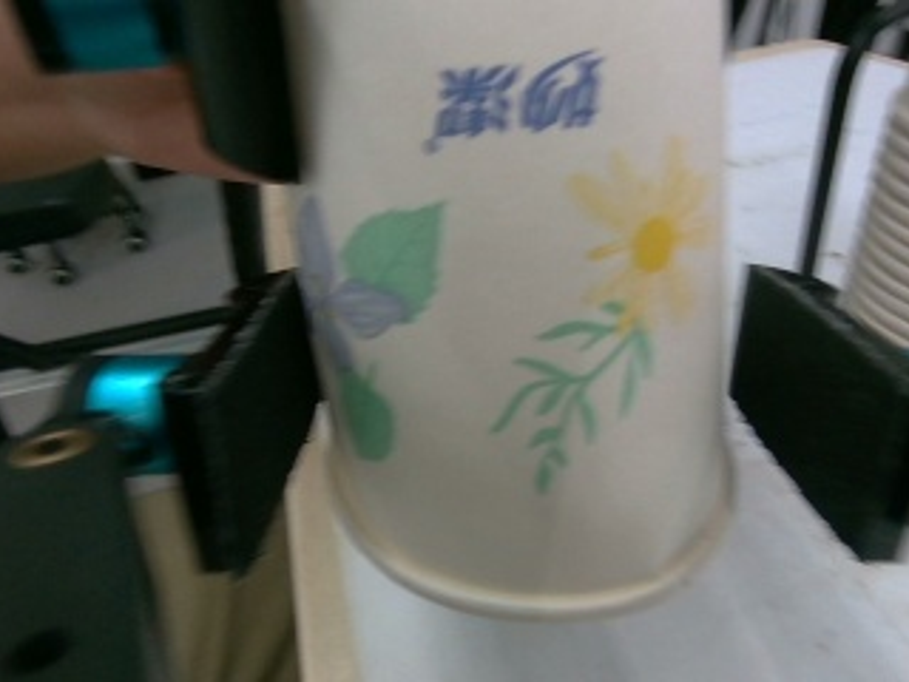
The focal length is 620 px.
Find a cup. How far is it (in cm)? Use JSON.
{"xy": [515, 285], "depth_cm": 7.4}
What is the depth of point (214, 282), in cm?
173.9
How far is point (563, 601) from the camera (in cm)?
9.0
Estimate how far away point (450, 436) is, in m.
0.083
